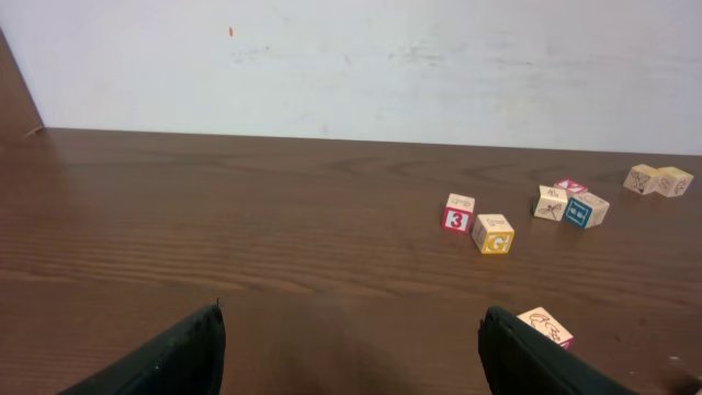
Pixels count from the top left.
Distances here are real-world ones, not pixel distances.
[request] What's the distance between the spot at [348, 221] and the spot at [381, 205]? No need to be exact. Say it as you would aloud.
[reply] Five centimetres.
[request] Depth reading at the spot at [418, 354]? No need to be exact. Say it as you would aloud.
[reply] Twenty-seven centimetres.
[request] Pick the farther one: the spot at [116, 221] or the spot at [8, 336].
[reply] The spot at [116, 221].
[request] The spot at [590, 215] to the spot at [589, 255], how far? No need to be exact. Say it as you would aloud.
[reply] Five centimetres.
